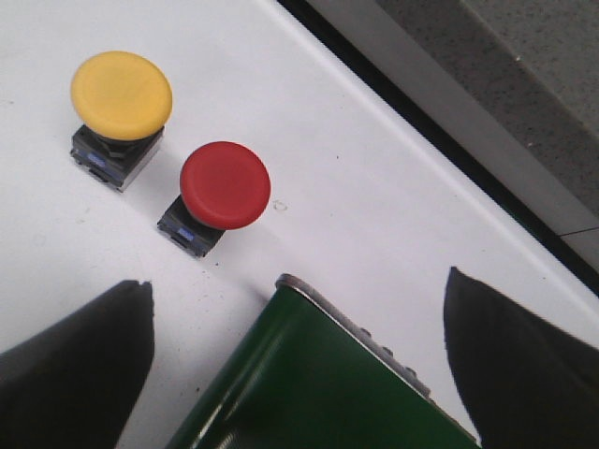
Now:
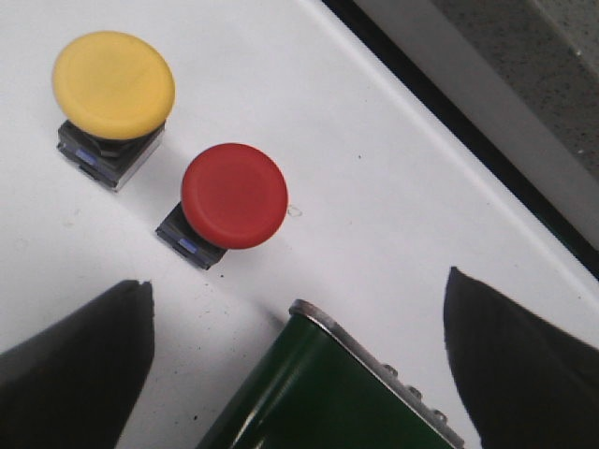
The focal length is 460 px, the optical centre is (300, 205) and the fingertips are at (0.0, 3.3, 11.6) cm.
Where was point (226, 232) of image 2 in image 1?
[218, 215]
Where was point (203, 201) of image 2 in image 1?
[199, 189]
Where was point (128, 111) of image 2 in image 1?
[134, 116]
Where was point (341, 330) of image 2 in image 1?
[320, 296]
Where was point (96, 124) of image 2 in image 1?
[108, 127]
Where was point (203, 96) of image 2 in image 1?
[195, 107]
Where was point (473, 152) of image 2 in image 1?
[439, 150]
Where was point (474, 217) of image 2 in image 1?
[444, 208]
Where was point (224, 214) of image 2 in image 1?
[217, 199]
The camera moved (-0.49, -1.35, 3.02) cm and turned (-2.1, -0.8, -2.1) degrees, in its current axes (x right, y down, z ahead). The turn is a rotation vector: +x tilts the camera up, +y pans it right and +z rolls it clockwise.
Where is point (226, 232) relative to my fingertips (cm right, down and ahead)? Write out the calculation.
Match in image 1: (218, 215)
Lens distortion: small
With the camera's turn undone = (218, 215) rotated by (2.1, 0.8, 2.1) degrees = (225, 195)
Disparity in y = 195 - 232 = -37 px
Pixels from centre = 195 - 205 = -10 px
Depth = (focal length · move down - pixels from centre · move ahead) / disparity = (460 · (-1.35) - (-10) · 3.02) / (-37) = (-621 - (-30.2)) / (-37) = -590.8 / (-37) = 16.0 cm
Right of the camera = (x - centre x) · depth / focal length = (226 - 300) · 16.0 / 460 = -2.6 cm
Down from the camera = (y - centre y) · depth / focal length = (232 - 205) · 16.0 / 460 = 0.9 cm
From the fingertips = (right, down, depth) - fingertips = (-2.6, 0.9, 16.0) - (0.0, 3.3, 11.6) = (-2.6, -2.4, 4.4) cm
Between the fingers? no
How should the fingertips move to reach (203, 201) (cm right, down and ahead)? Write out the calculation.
Match in image 1: (199, 189)
Lens distortion: small
With the camera's turn undone = (199, 189) rotated by (2.1, 0.8, 2.1) degrees = (206, 169)
Disparity in y = 169 - 201 = -32 px
Pixels from centre = 169 - 205 = -36 px
Depth = (focal length · move down - pixels from centre · move ahead) / disparity = (460 · (-1.35) - (-36) · 3.02) / (-32) = (-621 - (-108.72)) / (-32) = -512.28 / (-32) = 16.0 cm
Right of the camera = (x - centre x) · depth / focal length = (203 - 300) · 16.0 / 460 = -3.4 cm
Down from the camera = (y - centre y) · depth / focal length = (201 - 205) · 16.0 / 460 = -0.1 cm
From the fingertips = (right, down, depth) - fingertips = (-3.4, -0.1, 16.0) - (0.0, 3.3, 11.6) = (-3.4, -3.4, 4.4) cm
Between the fingers? no
